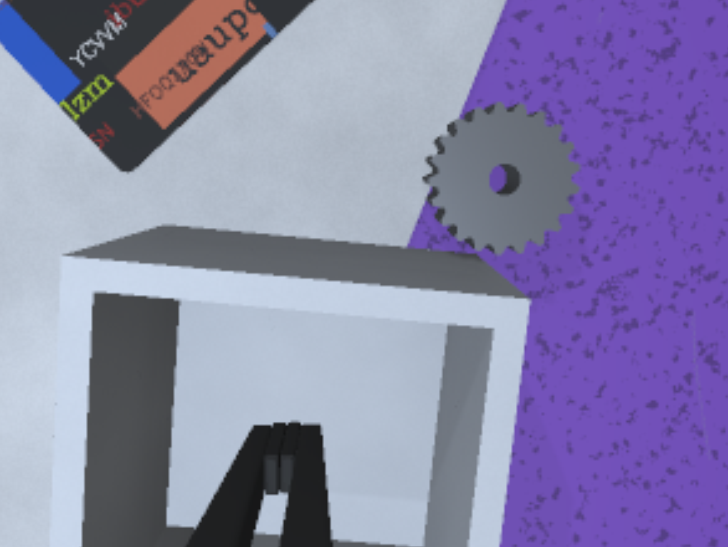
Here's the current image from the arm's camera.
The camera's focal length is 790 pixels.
**What is the distance between the camera and the spot at (88, 142)? In inches, please. Digits only.**
8.4

**What is the true 3D distance from the gear at (527, 177) to the bin at (239, 369)? In inches, please. Digits only.**
3.6

**Please tell me the depth of the gear at (527, 177) as seen from the camera. In inches, please. Digits only.**
7.6

